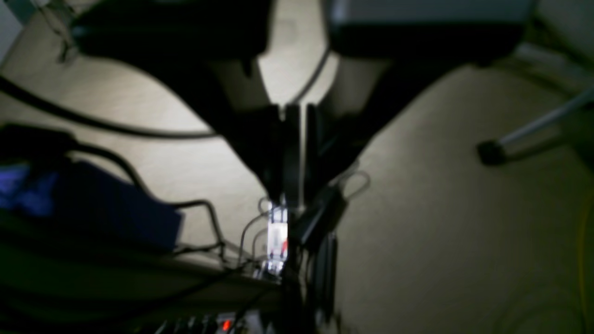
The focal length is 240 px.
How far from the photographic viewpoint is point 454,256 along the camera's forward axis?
0.558 m

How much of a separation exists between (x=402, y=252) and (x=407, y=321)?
0.442 ft

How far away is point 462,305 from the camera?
1.694ft

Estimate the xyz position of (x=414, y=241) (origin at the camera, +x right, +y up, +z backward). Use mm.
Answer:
(282, -183, -584)

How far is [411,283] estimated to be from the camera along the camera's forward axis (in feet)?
1.799

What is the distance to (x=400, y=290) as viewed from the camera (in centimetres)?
54.7

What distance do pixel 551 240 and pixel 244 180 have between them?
0.789m

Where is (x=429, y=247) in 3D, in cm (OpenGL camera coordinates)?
(30.9, -19.2, -57.4)

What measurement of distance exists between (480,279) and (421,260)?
11.3 cm

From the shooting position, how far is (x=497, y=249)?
0.551 metres

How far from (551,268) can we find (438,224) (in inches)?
9.01

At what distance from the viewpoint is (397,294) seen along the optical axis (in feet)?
1.785

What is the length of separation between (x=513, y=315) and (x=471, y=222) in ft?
0.632

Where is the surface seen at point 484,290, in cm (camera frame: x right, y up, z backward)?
(39.2, -26.0, -52.1)

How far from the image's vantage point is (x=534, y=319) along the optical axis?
1.572ft

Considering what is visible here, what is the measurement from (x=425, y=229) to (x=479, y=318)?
18.8 cm

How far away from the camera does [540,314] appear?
1.575ft

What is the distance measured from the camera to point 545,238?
54.0cm
